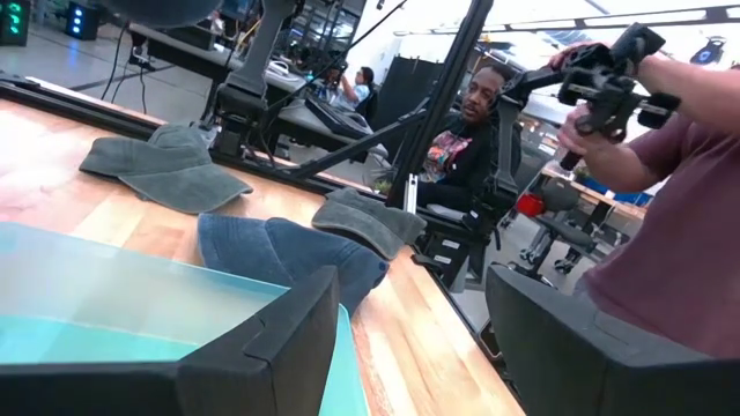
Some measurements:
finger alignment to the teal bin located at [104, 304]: left 22 cm, down 11 cm
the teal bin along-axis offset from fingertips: 15 cm
